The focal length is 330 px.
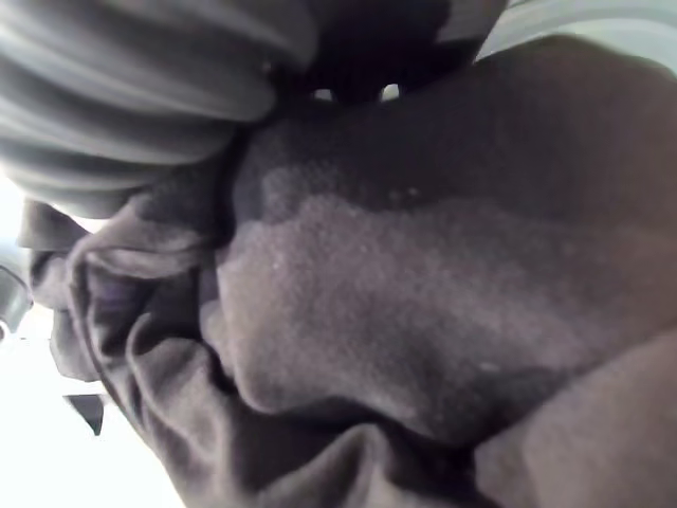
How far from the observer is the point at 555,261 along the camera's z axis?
0.077 metres

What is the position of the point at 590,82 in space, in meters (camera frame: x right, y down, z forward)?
(0.069, -0.049, 0.084)

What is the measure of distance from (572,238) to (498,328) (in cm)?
2.7

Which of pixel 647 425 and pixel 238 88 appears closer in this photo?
pixel 647 425

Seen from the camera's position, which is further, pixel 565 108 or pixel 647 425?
pixel 565 108

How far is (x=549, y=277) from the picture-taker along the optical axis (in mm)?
76

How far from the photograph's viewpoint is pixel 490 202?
84 mm

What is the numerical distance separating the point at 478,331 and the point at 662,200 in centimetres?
5.1

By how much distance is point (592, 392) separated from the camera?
7.1cm

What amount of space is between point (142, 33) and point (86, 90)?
2.0 cm

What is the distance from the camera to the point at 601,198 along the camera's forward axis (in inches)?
3.08

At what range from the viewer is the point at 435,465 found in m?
0.082

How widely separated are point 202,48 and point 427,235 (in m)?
0.067

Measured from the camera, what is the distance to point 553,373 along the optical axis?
75mm

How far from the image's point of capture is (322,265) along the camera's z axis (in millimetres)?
90

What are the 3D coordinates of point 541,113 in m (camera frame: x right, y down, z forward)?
(0.056, -0.041, 0.085)

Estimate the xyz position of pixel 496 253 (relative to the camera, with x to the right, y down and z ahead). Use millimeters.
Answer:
(42, -4, 80)

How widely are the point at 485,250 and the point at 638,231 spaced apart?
1.29 inches

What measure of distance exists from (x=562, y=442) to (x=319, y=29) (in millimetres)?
112

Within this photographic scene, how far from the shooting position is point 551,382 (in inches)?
2.98
